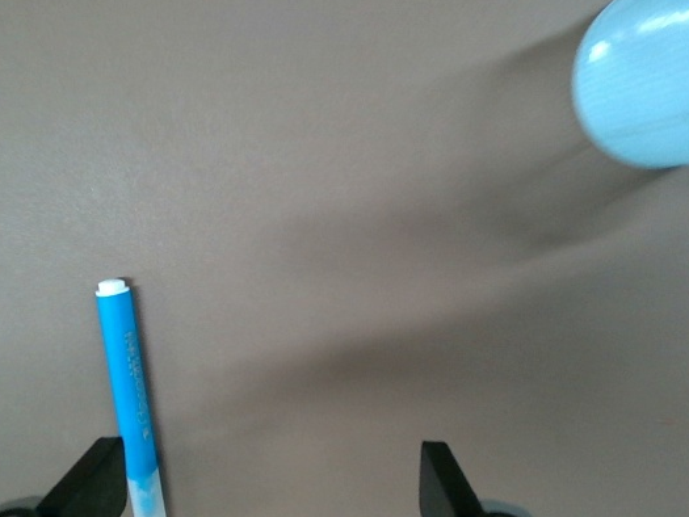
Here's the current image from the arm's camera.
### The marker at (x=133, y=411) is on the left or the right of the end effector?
left

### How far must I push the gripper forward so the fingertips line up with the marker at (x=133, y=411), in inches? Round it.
3

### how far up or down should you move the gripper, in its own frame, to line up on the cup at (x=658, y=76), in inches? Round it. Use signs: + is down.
-5

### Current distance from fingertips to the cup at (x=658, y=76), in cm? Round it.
18

